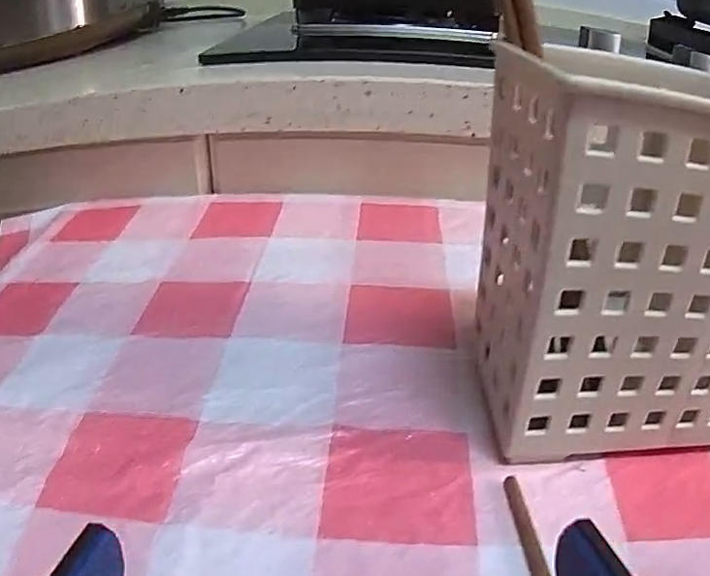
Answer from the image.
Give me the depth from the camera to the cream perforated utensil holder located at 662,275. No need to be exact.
7 inches
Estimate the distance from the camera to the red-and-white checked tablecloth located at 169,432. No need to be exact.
9 inches
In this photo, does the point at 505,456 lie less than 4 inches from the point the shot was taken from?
nope
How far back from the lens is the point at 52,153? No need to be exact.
17 inches
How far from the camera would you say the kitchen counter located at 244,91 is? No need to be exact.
16 inches
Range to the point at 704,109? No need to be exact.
6 inches
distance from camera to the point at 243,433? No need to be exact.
9 inches
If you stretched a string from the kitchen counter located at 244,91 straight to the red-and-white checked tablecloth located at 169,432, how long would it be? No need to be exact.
10 inches
